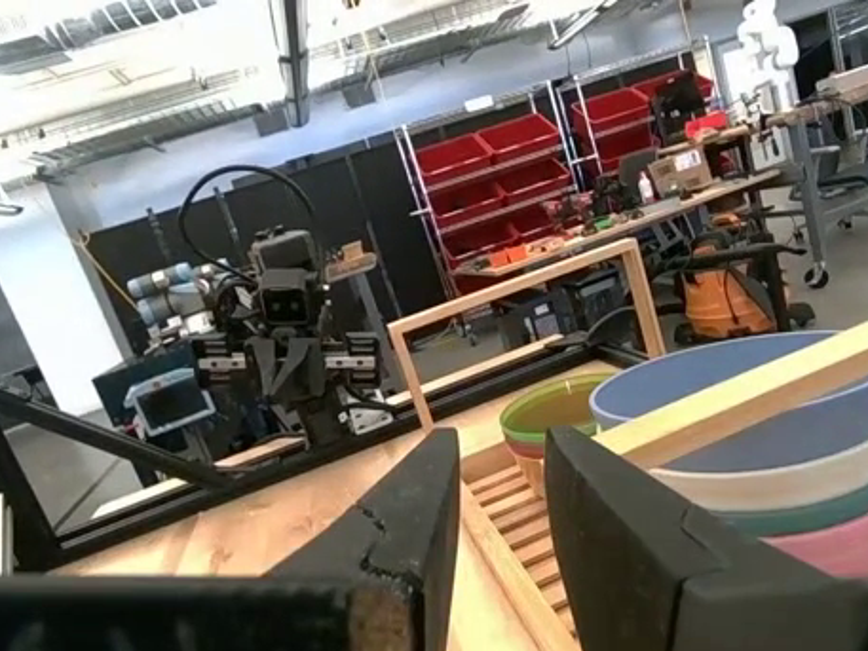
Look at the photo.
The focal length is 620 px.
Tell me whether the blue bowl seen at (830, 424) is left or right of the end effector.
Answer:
Right.
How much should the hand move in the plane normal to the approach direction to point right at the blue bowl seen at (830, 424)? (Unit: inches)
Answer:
Right: 6.1 in, down: 2.6 in.
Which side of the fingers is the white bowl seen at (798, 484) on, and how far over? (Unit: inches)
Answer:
Right: 5.5 in.
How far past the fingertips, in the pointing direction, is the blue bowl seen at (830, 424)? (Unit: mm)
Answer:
Around 135 mm.
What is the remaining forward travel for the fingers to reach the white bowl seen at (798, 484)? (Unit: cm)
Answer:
Around 12.4 cm.
